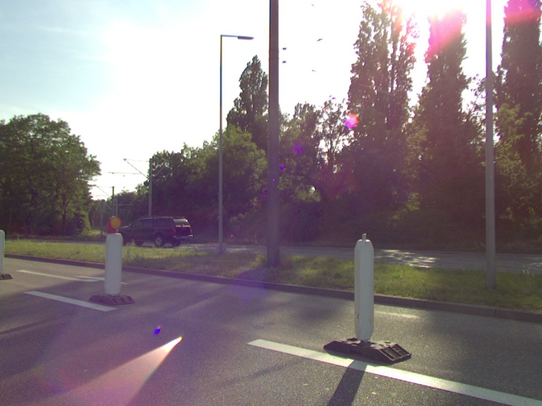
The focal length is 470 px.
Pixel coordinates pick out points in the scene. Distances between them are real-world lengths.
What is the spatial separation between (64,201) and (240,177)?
61.2 ft

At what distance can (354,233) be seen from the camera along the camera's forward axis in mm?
30150

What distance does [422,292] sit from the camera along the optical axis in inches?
316

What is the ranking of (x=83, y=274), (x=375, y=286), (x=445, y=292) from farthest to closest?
(x=83, y=274) → (x=375, y=286) → (x=445, y=292)

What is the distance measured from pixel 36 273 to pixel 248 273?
19.8 ft

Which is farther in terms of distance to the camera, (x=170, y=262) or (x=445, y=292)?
(x=170, y=262)

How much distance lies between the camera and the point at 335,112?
37313mm

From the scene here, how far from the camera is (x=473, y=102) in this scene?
1275 inches

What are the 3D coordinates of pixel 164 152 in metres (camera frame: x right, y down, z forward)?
(-14.65, -6.73, 64.17)

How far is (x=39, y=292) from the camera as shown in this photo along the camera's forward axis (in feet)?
30.4

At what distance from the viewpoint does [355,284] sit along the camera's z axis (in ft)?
29.2

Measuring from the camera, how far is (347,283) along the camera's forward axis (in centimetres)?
911

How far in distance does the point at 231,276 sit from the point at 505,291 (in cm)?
535

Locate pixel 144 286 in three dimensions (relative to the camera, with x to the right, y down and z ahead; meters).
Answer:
(-2.67, 1.72, 9.85)

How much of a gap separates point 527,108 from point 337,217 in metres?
23.4

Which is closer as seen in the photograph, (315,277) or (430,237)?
(315,277)

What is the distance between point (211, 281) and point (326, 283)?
8.93 feet

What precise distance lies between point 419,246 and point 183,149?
114 feet

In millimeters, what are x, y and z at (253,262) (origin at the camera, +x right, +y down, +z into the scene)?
(-532, 1759, 14395)

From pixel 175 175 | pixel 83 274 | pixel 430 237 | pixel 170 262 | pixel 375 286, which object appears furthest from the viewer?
pixel 175 175

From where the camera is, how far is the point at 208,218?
132ft

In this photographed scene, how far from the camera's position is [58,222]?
158ft

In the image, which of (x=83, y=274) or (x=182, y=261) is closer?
(x=83, y=274)
